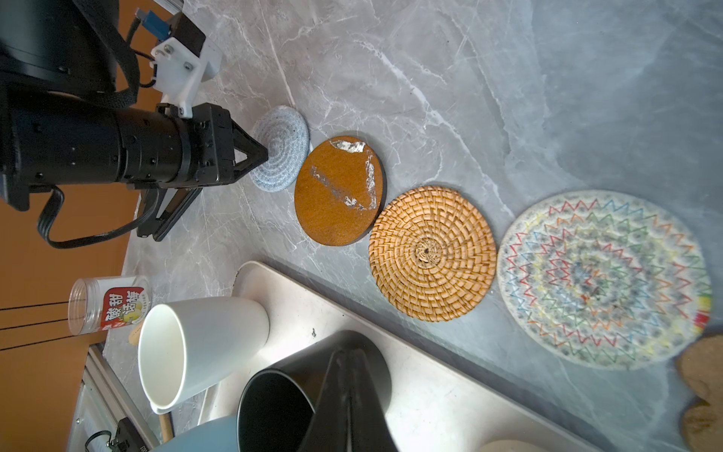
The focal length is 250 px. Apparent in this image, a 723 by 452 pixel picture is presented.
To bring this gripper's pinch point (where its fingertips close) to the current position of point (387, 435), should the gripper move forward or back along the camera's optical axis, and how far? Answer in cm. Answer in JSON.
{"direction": "back", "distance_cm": 3.5}

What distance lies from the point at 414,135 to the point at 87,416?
2.663 feet

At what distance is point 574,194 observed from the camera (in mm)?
174

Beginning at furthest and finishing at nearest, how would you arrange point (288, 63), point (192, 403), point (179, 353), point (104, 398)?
1. point (104, 398)
2. point (192, 403)
3. point (288, 63)
4. point (179, 353)

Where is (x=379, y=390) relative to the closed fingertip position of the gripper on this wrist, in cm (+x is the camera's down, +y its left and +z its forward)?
(7.9, -2.2, 11.0)

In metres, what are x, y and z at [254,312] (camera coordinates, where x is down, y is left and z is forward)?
(0.100, 0.112, 0.288)

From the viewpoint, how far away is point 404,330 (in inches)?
8.91

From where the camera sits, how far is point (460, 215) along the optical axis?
0.208 meters

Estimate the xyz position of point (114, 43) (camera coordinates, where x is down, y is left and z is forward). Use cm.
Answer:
(-10.2, 14.9, 15.8)

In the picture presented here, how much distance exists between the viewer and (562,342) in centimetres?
16.7

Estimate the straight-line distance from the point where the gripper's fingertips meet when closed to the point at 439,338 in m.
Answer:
0.145

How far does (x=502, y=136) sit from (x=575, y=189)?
0.062m

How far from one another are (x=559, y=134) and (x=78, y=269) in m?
0.793

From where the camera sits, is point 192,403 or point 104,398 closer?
point 192,403

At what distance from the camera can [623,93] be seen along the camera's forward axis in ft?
0.563

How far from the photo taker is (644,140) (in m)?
0.164

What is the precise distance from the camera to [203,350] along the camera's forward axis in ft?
0.726

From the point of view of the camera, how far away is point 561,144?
185 mm

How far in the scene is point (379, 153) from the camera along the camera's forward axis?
258 mm

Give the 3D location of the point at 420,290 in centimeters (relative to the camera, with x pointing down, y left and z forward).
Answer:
(5.8, -5.8, 21.9)

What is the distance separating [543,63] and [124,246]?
759 mm

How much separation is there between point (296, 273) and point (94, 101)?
211mm

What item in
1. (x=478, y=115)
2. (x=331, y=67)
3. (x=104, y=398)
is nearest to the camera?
(x=478, y=115)

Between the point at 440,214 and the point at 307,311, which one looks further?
the point at 307,311

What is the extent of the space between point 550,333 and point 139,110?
34.2cm

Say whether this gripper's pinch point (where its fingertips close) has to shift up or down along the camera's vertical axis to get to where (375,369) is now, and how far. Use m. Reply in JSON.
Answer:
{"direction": "down", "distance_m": 0.067}
